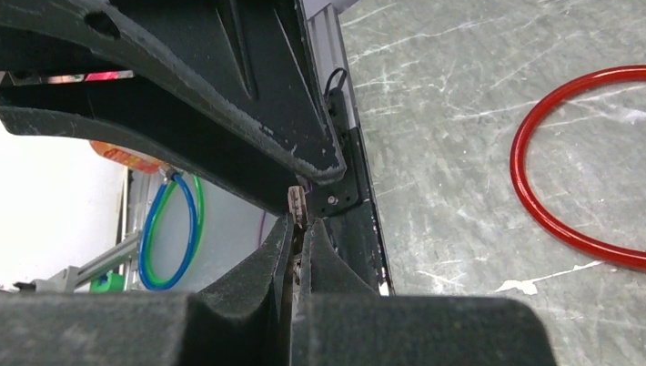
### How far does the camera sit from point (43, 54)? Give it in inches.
Looking through the camera, point (43, 54) is about 5.5 inches away.

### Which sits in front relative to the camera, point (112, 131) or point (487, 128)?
Of point (112, 131) and point (487, 128), the one in front from the camera's view is point (112, 131).

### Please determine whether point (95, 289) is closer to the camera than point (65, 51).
no

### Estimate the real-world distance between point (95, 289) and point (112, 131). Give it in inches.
Measured in 3D, the distance from point (95, 289) to point (112, 131) is 33.7 inches.

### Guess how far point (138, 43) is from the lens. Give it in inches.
The scene depth at point (138, 43) is 4.3 inches.

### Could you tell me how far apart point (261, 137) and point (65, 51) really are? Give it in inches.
The Euclidean distance from point (261, 137) to point (65, 51) measures 3.3 inches.

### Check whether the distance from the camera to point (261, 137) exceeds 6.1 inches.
no

